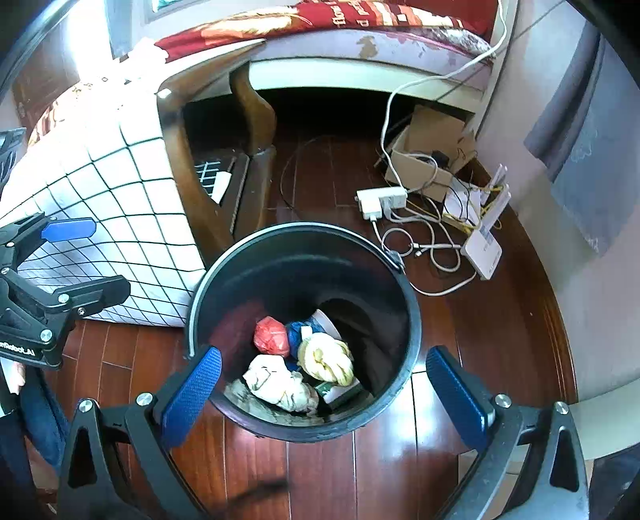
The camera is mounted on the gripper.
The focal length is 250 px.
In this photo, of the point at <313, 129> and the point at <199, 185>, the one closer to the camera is the point at <199, 185>.
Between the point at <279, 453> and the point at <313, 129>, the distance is 1075 millimetres.
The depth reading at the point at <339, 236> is 292 millimetres.
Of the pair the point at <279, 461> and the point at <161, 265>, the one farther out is the point at <279, 461>.
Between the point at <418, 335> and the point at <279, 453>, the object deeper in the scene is the point at <279, 453>.
